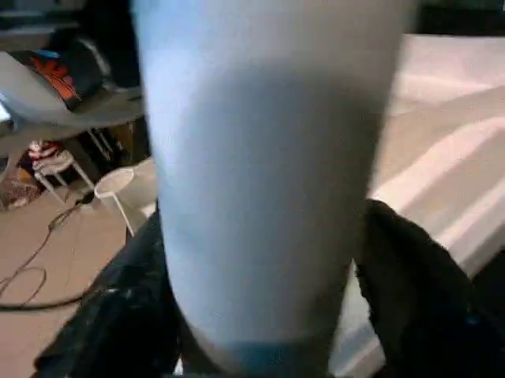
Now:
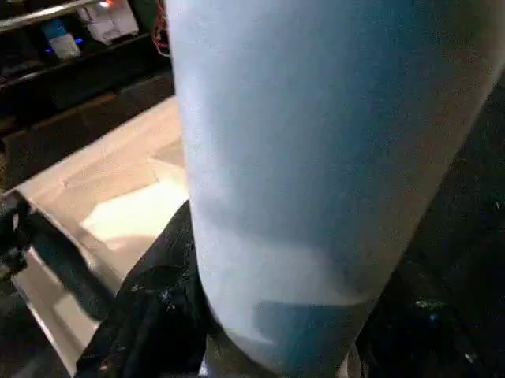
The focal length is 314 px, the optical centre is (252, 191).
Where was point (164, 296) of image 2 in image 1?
on the gripper
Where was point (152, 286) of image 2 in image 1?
on the gripper
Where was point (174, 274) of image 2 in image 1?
on the gripper
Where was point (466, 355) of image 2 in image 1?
on the gripper
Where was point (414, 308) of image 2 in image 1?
on the gripper
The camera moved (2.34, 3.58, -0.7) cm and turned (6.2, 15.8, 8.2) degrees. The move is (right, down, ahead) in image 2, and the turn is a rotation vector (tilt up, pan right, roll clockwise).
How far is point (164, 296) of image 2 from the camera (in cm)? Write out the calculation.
In image 1: it moves with the camera, so can't triangulate
Estimated depth ≈ 6.8 cm
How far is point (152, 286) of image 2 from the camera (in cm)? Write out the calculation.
In image 1: it moves with the camera, so can't triangulate
Estimated depth ≈ 6.9 cm
